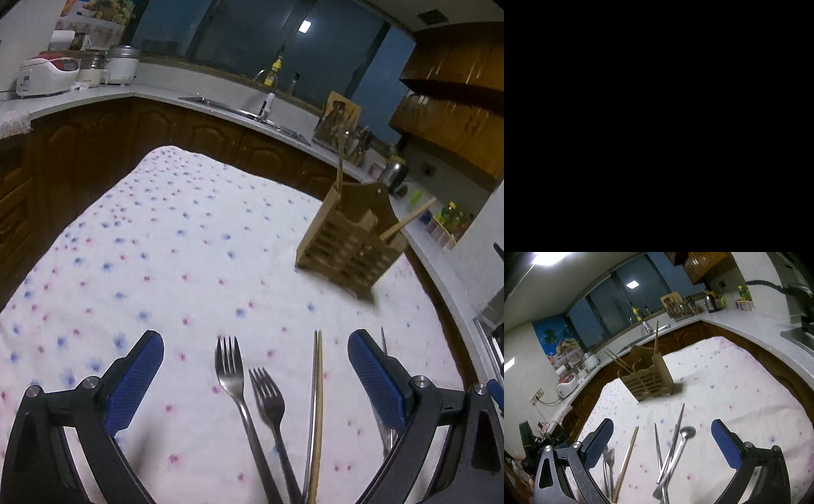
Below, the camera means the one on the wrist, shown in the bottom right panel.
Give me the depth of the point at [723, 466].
6.0 inches
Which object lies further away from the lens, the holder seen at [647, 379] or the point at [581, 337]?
the point at [581, 337]
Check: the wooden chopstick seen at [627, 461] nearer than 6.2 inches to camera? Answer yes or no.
no
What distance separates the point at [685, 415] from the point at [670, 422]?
1.6 inches
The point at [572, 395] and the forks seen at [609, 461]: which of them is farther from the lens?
the point at [572, 395]
